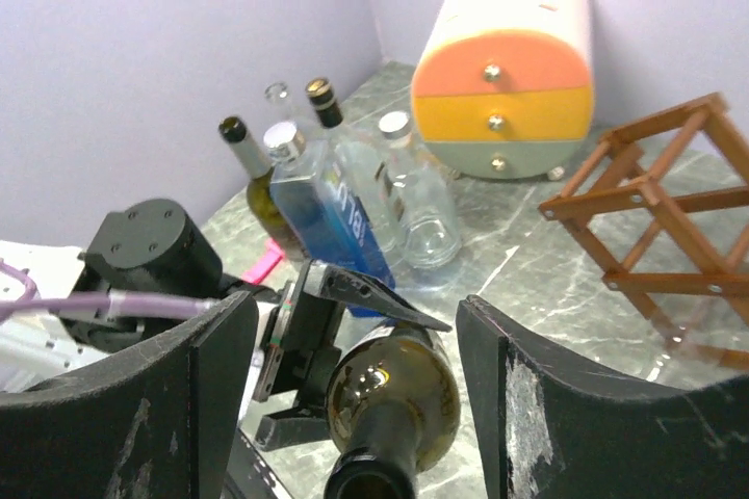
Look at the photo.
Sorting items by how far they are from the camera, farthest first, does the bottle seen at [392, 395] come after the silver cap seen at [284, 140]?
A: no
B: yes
B
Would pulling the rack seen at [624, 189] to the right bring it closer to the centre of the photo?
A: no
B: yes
A
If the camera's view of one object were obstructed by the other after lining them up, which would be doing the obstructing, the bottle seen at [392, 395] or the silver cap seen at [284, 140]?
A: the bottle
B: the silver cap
A
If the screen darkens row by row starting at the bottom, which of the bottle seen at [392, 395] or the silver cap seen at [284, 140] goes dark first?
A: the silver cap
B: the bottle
B
